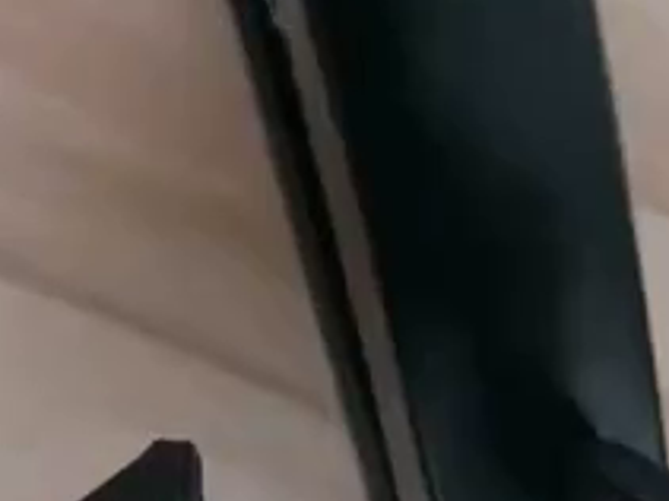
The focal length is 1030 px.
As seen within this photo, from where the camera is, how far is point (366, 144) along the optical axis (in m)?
0.103

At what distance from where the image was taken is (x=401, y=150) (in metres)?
0.104

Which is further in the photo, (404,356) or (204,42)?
(204,42)

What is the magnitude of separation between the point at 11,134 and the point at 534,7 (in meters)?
0.071

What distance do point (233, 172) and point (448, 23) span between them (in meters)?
0.048

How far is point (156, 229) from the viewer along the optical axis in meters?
0.141

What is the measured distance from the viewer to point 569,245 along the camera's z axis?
0.108 m

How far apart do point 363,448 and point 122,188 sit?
0.166 ft

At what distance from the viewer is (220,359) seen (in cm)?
14.5

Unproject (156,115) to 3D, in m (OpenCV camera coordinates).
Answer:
(-0.024, -0.018, 0.139)

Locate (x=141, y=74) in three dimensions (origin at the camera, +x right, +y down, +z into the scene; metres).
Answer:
(-0.026, -0.023, 0.137)

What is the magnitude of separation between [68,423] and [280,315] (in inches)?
1.32

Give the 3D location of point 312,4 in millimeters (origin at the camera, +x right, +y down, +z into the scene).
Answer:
(-2, -24, 101)

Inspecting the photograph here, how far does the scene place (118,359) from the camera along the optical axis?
0.468 feet

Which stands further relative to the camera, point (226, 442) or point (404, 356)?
point (226, 442)

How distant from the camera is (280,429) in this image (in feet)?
0.487

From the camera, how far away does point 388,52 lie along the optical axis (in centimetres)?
10.2

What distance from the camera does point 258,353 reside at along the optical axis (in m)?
0.146

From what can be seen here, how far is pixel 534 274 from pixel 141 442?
0.216 ft

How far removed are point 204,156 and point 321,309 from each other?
0.027 metres
